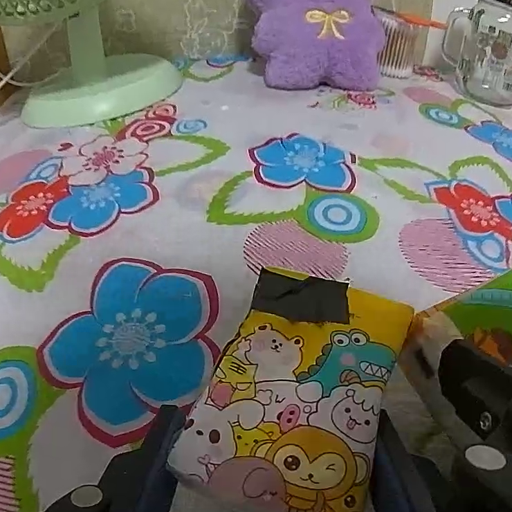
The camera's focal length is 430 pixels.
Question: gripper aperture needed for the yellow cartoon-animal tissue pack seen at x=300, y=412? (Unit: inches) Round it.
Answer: 2 inches

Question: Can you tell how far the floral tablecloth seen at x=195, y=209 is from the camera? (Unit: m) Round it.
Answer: 0.24 metres

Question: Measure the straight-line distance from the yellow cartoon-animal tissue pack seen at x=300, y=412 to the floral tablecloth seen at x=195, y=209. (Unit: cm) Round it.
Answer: 17 centimetres

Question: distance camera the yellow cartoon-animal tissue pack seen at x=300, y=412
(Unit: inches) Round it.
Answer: 4 inches

